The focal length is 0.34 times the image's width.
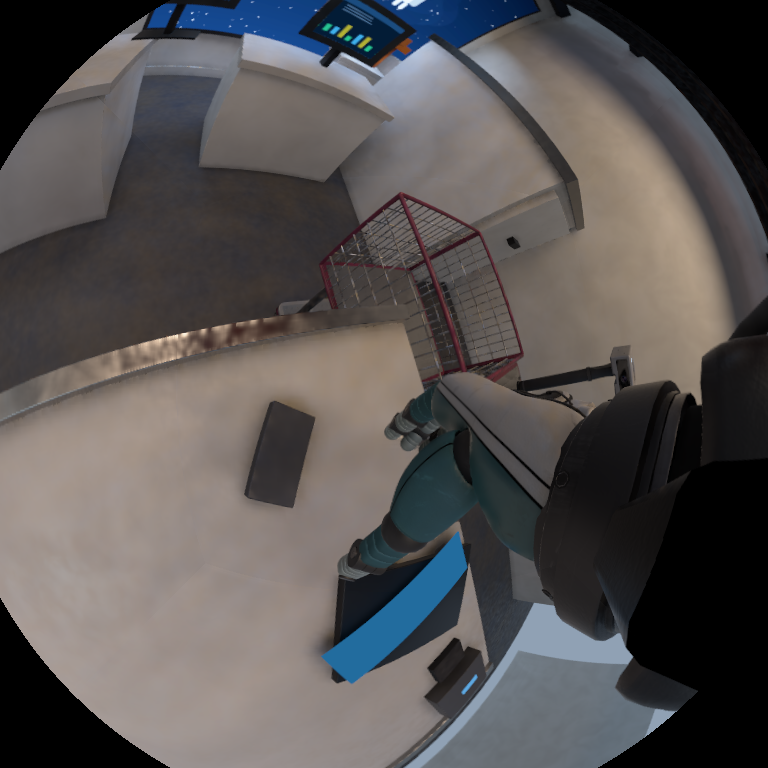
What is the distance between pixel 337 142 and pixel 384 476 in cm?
189.0

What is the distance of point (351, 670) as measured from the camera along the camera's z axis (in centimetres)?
24.6

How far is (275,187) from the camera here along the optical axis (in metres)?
1.28

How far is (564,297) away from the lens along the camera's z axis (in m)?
1.70

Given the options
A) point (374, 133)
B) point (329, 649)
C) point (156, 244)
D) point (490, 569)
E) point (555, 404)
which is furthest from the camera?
point (490, 569)

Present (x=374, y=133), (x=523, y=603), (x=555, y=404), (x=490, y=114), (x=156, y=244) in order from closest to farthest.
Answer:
(x=555, y=404) < (x=156, y=244) < (x=490, y=114) < (x=374, y=133) < (x=523, y=603)

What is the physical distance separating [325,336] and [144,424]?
0.900ft

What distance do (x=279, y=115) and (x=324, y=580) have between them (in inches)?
73.49

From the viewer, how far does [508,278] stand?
1987mm

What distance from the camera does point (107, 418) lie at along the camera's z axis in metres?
0.17

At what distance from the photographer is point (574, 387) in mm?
1817

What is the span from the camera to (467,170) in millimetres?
1097

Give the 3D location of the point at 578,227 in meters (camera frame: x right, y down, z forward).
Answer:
(1.424, -1.146, 1.328)

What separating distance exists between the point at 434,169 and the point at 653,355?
206.3cm

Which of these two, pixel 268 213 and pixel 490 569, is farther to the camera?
pixel 490 569

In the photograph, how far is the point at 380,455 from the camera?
1.360ft

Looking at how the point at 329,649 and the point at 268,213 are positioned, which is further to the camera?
the point at 268,213

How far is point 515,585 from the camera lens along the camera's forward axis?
2.60m

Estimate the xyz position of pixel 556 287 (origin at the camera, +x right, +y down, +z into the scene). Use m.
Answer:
(1.390, -0.777, 1.722)

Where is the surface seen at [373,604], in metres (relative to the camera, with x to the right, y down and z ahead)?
(-0.017, 0.356, 0.324)

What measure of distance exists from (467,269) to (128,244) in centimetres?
225.7

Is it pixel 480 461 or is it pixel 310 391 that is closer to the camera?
pixel 480 461

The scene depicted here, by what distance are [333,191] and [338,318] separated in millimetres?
1869
